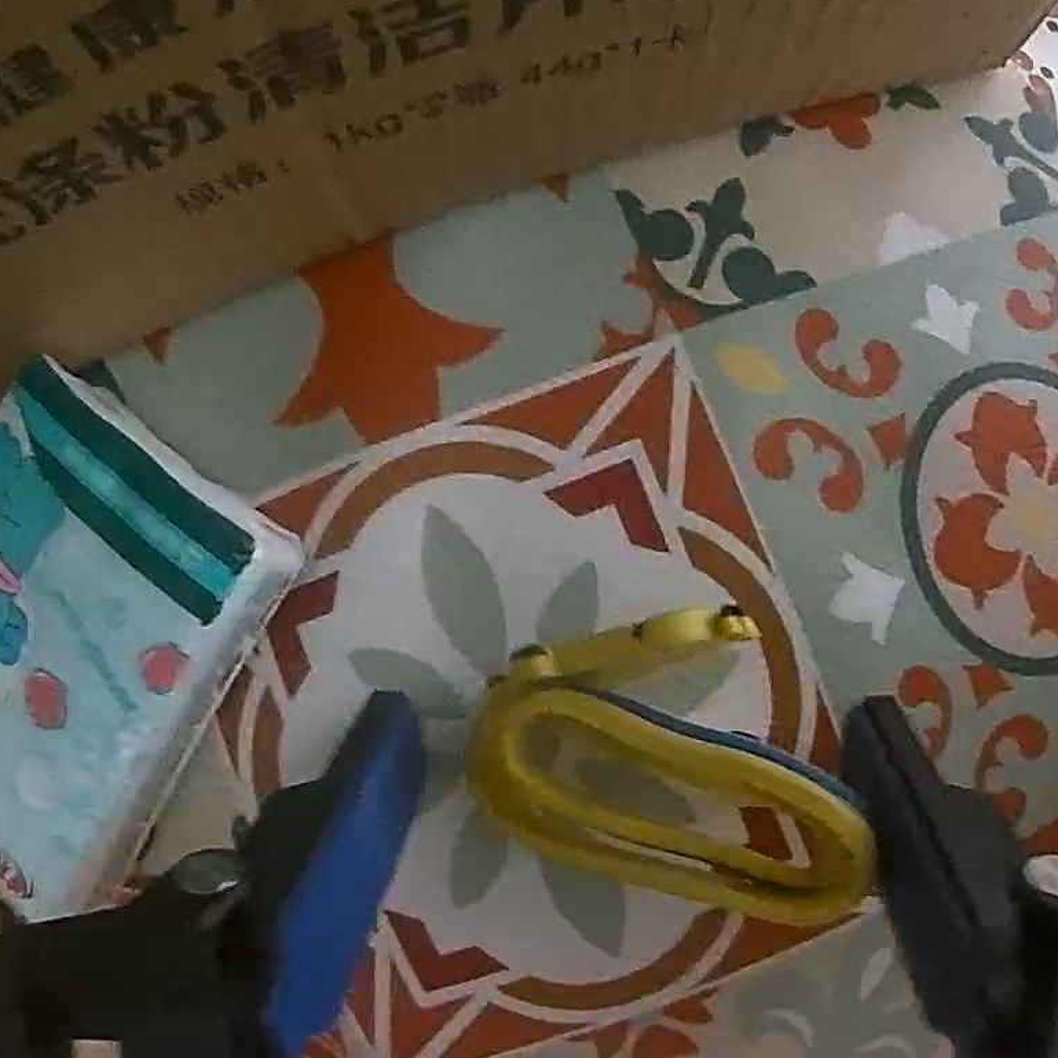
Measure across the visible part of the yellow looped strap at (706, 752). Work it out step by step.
True size: about 5.0 cm
Edges: (487, 693), (849, 791)
Apparent size = sqrt((849 - 487)^2 + (791 - 693)^2) = 375 px
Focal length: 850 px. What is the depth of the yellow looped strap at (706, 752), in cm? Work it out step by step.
Depth = focal length * true size / apparent size = 850 * 5.0 / 375 = 11.3 cm
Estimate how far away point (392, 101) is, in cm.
9.4
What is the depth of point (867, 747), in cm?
10.6
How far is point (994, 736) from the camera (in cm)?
12.8
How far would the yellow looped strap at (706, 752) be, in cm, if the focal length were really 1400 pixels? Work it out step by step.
Depth = focal length * true size / apparent size = 1400 * 5.0 / 375 = 18.7 cm
